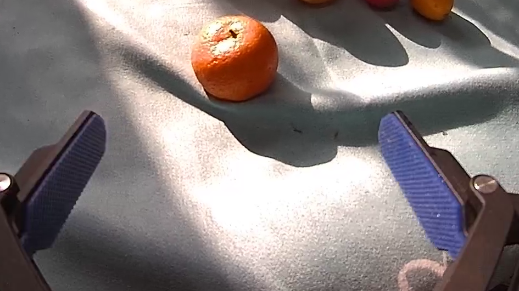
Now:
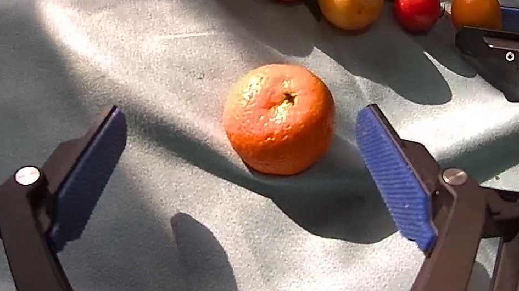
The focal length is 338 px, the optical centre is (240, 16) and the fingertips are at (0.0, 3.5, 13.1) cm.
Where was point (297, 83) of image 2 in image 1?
[242, 25]
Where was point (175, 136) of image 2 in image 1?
[158, 70]
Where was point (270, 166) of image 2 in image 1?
[218, 88]
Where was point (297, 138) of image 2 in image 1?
[235, 63]
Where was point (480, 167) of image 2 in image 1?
[422, 118]
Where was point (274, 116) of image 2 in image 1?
[220, 47]
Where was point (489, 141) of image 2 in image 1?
[430, 95]
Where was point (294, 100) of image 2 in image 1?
[237, 36]
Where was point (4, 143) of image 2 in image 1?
[35, 76]
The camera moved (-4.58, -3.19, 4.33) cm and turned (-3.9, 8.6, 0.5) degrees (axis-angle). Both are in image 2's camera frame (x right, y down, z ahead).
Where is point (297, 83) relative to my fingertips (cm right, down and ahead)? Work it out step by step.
Same point in image 1: (242, 25)
Lens distortion: small
Corrected for the turn = (242, 25) rotated by (3.9, -8.6, -0.5) degrees = (191, 2)
Disparity in x = 191 - 297 = -106 px
Pixels from centre = 191 - 240 = -49 px
Depth = (focal length * move right - pixels from centre * move ahead) / disparity = (338 * (-4.58) - (-49) * 4.33) / (-106) = (-1548.04 - (-212.17)) / (-106) = -1335.87 / (-106) = 12.6 cm
Right of the camera = (x - centre x) * depth / focal length = (297 - 240) * 12.6 / 338 = 2.1 cm
Down from the camera = (y - centre y) * depth / focal length = (83 - 16) * 12.6 / 338 = 2.5 cm
Offset = (right, down, depth) - fingertips = (2.1, 2.5, 12.6) - (0.0, 3.5, 13.1) = (2.1, -1.0, -0.5) cm
Would closing now pinch that exact spot? maybe
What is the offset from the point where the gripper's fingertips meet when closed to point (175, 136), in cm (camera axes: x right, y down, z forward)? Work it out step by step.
Same point in image 1: (158, 70)
Lens distortion: small
Corrected for the turn = (158, 70) rotated by (3.9, -8.6, -0.5) degrees = (103, 50)
Disparity in y = 50 - 136 = -86 px
Pixels from centre = 50 - 16 = 34 px
Depth = (focal length * move down - pixels from centre * move ahead) / disparity = (338 * (-3.19) - 34 * 4.33) / (-86) = (-1078.22 - 147.22) / (-86) = -1225.44 / (-86) = 14.2 cm
Right of the camera: about -2.9 cm
Down from the camera: about 5.4 cm
Offset = (right, down, depth) - fingertips = (-2.9, 5.4, 14.2) - (0.0, 3.5, 13.1) = (-2.9, 1.9, 1.1) cm
Would closing now pinch that exact spot? no
